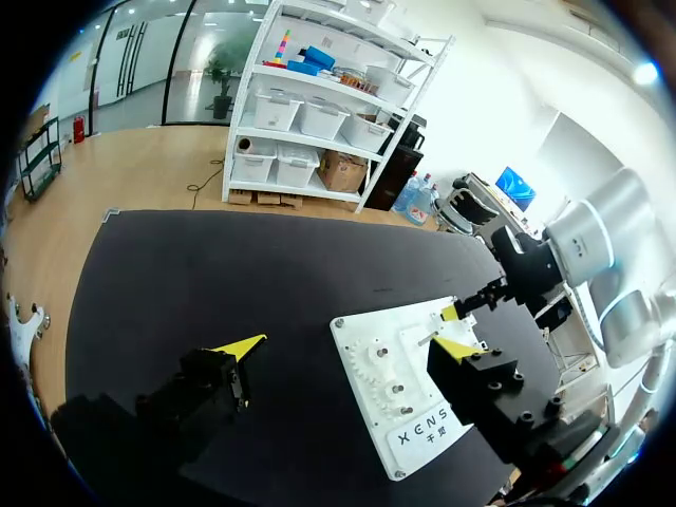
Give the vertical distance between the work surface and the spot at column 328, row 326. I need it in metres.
0.000
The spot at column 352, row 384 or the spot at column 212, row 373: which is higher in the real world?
spot at column 212, row 373
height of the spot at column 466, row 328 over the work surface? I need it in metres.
0.017
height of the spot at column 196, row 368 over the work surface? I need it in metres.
0.178
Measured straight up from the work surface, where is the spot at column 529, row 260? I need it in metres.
0.215
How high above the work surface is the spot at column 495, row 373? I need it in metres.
0.222
